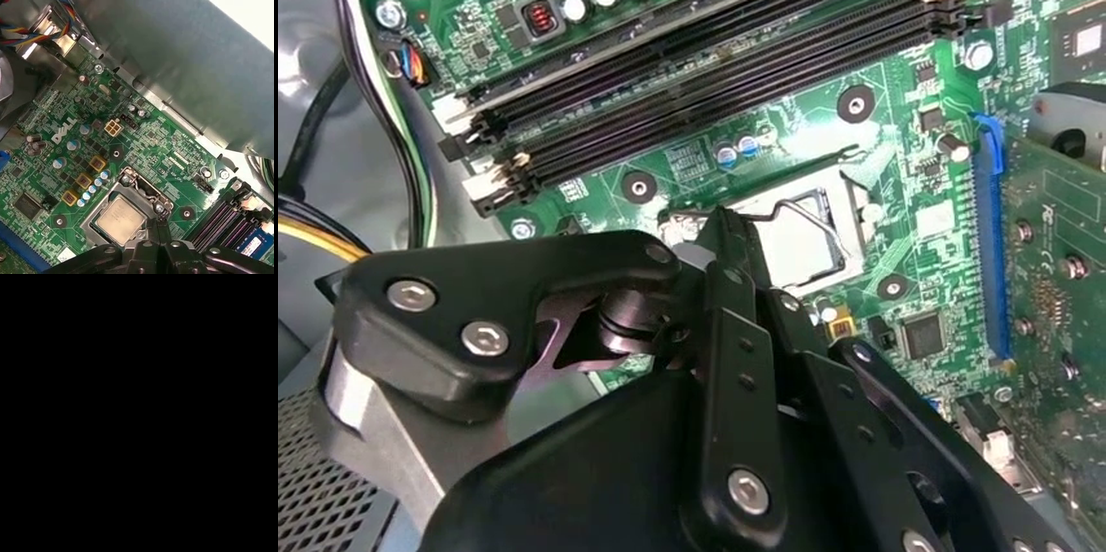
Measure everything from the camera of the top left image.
Q: Is the cpu at (121, 219) more in the foreground than point (188, 77)?
A: No.
Q: Between point (260, 177) and point (107, 13), what's closest to the camera?
A: point (107, 13)
Q: Is point (15, 145) nearer to the point the photo was taken from than point (206, 128)?
A: No.
